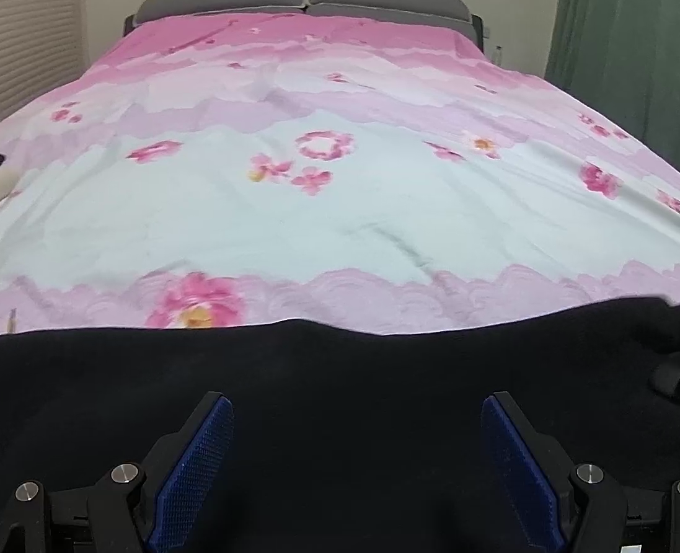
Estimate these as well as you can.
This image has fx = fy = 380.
**Tell me the distance from the viewpoint to the spot at pixel (x=428, y=56).**
1.031 m

**From the spot at pixel (x=193, y=389), how far is the spot at pixel (x=428, y=56)?**
1.187 m

**Any idea how far the spot at pixel (x=171, y=443) is from the spot at pixel (x=232, y=44)?**
1.384 m

**Depth reading at the spot at pixel (x=556, y=317)?**
0.198 m

